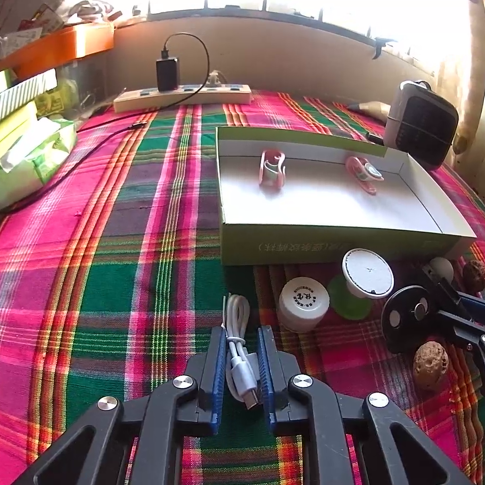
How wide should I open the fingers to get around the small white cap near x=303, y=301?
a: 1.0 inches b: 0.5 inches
a
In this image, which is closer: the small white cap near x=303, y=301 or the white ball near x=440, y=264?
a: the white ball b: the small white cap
b
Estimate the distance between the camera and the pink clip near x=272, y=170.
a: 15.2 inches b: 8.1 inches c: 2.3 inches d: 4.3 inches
b
